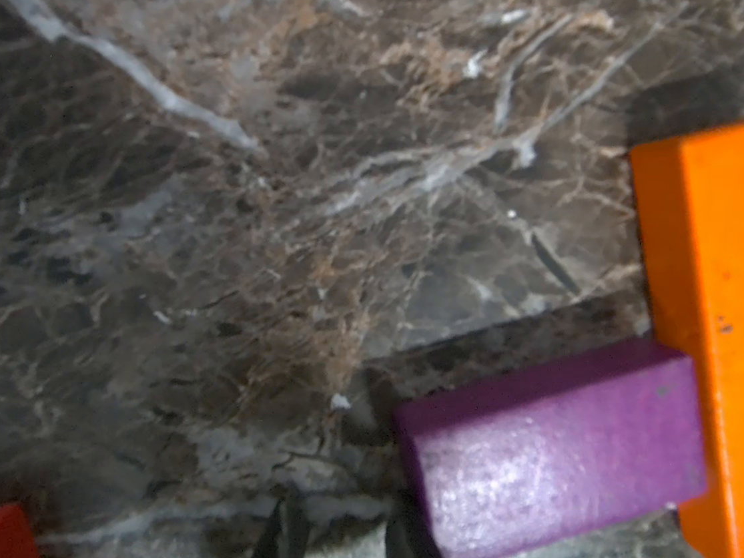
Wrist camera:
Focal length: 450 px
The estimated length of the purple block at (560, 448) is 5.9 cm.
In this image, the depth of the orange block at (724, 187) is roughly 8.5 cm.
